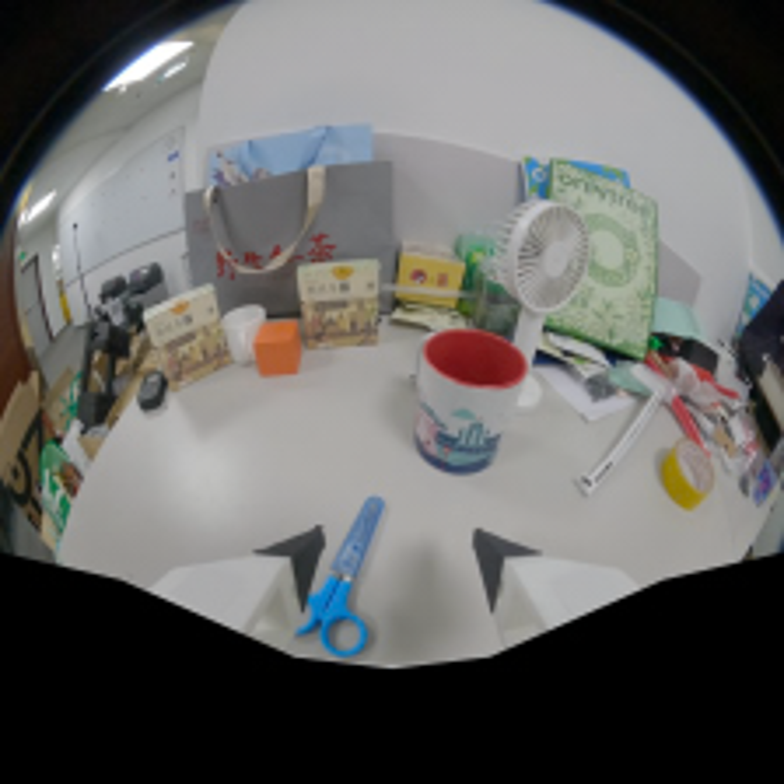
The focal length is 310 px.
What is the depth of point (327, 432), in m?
0.288
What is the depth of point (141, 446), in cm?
25.5
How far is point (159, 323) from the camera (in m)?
0.271
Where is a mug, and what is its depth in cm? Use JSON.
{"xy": [467, 386], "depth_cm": 19.2}
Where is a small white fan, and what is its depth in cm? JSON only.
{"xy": [544, 246], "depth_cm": 22.0}
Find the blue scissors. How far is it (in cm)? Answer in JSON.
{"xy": [327, 607], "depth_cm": 16.0}
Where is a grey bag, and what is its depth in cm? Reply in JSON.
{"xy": [250, 239], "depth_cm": 33.4}
